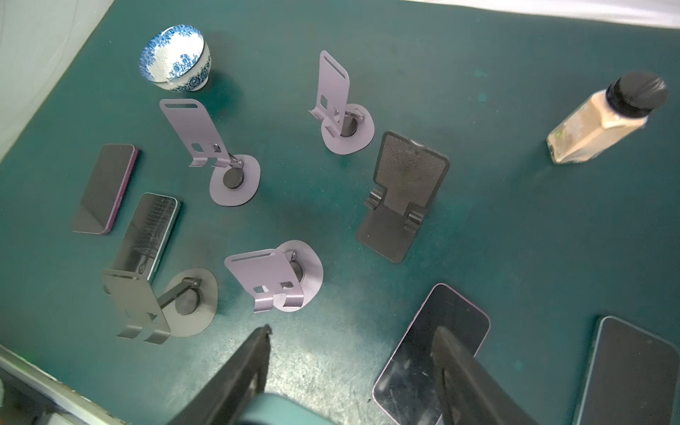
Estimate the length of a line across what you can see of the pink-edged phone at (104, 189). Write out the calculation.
True size ≈ 14.8 cm
Edge pixels: (89, 233), (120, 144)
Size in the image = √((120 - 89)² + (233 - 144)²) = 94 px
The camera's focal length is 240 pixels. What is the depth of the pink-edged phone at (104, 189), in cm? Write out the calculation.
Depth = focal length × true size / size in the image = 240 × 14.8 / 94 = 37.8 cm
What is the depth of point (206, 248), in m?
0.351
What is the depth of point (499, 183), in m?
0.324
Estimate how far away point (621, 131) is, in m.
0.251
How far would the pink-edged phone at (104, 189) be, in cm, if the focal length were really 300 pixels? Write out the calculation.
Depth = focal length × true size / size in the image = 300 × 14.8 / 94 = 47.2 cm
